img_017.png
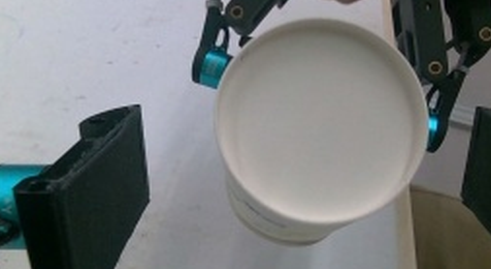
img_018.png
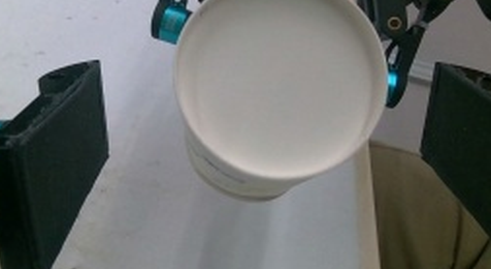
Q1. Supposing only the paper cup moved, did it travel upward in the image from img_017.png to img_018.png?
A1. yes

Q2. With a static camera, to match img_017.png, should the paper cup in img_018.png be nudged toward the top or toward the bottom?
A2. toward the bottom

